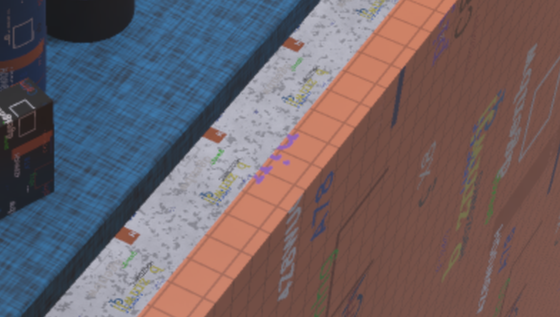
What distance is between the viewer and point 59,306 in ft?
6.912

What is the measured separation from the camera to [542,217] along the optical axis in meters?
1.216

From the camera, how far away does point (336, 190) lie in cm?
78.0

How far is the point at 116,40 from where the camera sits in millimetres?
1390

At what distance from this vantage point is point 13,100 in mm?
1218

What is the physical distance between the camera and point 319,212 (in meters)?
0.770

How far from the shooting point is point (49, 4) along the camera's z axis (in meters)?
1.369
